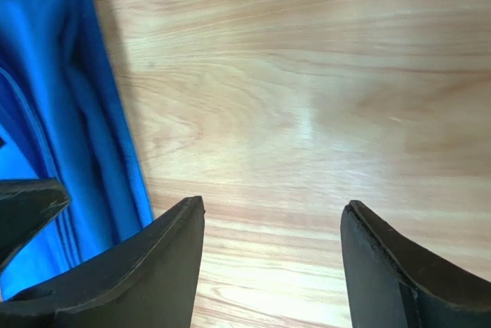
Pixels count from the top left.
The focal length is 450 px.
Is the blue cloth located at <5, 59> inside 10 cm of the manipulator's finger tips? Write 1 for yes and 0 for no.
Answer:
0
